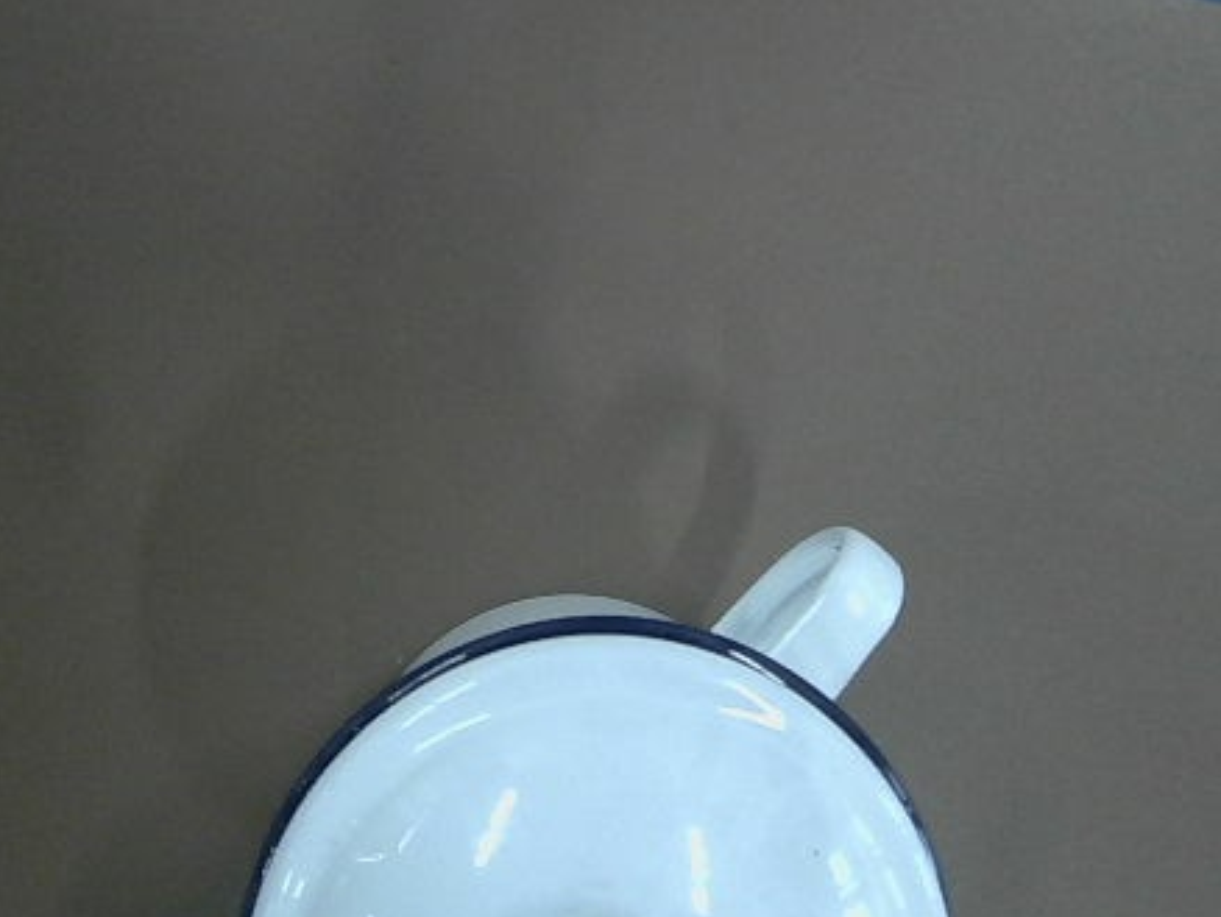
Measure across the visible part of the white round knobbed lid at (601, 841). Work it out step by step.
Actual size ≈ 9.7 cm
Opposite edges: (274, 841), (924, 841)
Apparent size = 924 - 274 = 650 px
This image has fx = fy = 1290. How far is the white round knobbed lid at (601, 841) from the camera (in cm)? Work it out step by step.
Depth = focal length × actual size / apparent size = 1290 × 9.7 / 650 = 19.3 cm
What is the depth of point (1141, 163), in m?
0.327
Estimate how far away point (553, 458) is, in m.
0.318
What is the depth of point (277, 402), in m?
0.317
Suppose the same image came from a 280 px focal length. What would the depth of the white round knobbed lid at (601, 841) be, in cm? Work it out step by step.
Depth = focal length × actual size / apparent size = 280 × 9.7 / 650 = 4.2 cm
